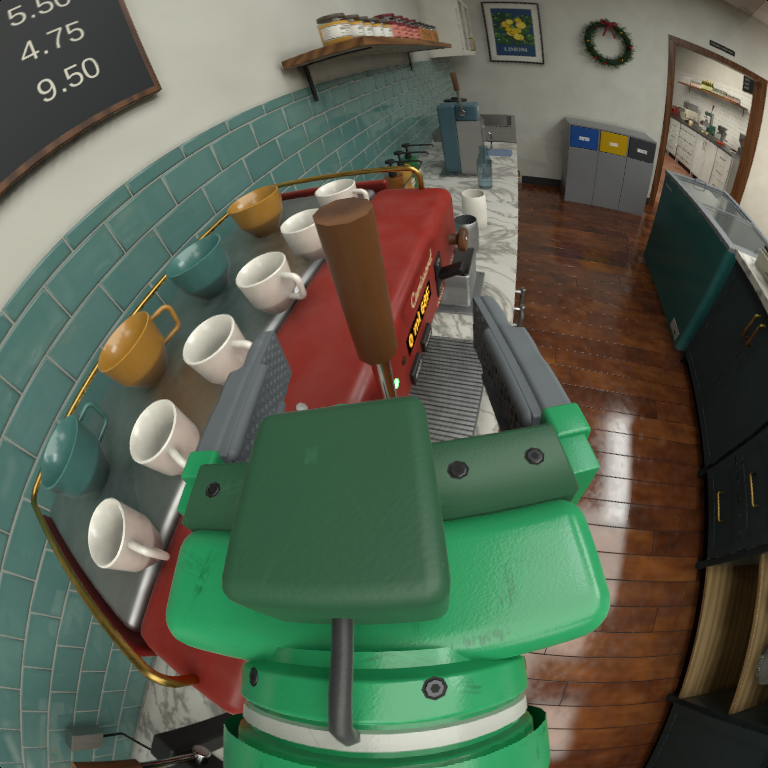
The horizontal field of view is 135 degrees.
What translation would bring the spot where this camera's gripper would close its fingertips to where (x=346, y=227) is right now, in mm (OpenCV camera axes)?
(-12, -42, -32)

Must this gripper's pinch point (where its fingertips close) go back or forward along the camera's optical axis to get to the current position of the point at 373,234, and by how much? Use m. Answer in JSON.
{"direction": "back", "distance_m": 0.020}

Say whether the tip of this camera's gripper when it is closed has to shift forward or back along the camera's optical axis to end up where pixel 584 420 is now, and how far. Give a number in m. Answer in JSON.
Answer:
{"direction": "back", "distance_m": 0.077}

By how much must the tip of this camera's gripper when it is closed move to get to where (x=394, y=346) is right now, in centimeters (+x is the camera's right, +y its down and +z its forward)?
(1.1, 0.0, 4.8)

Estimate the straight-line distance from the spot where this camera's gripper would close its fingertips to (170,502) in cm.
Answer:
25.4

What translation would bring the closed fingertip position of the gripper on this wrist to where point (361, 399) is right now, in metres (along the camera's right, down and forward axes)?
(-0.015, 0.036, 0.119)

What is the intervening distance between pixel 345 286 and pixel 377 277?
0.016m

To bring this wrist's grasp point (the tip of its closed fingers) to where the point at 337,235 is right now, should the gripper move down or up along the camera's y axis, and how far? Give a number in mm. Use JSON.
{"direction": "up", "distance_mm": 40}

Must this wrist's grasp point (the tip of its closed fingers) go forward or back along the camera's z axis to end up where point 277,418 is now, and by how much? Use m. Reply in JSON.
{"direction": "back", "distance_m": 0.099}

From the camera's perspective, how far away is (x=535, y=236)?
247.2 centimetres

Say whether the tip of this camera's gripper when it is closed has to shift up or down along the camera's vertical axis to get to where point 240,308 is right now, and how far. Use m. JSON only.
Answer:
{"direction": "up", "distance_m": 0.073}

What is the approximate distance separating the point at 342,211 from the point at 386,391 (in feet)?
0.472

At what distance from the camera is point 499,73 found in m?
2.107

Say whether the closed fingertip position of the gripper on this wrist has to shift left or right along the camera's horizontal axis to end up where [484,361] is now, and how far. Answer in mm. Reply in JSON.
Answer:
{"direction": "right", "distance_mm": 48}

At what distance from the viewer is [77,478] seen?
0.226 metres

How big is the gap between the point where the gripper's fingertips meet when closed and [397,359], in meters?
0.176

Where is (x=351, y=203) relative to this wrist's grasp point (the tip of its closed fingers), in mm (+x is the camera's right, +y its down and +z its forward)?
(-11, -59, -23)

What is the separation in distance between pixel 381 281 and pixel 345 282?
1.9 centimetres

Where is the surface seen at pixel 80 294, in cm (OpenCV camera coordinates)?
(-49.8, -14.7, 35.7)

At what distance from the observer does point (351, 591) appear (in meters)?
0.033
